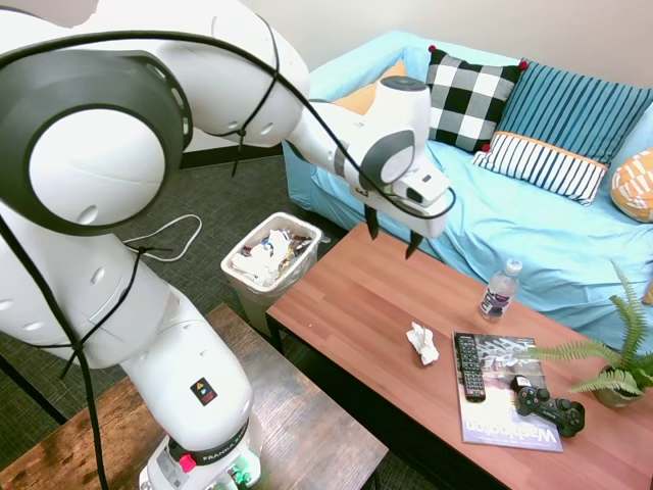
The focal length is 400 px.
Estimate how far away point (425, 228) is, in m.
0.685
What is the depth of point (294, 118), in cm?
37.6
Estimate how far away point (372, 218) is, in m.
0.795
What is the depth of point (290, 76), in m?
0.347
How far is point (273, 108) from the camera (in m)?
0.349
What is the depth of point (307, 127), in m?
0.576
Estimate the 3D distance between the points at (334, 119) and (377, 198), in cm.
21.1
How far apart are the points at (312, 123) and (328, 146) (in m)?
0.045
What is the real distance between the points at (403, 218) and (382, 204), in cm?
5.0
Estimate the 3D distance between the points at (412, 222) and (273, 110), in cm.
41.0
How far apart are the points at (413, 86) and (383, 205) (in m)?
0.238
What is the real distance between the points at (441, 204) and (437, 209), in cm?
1.3
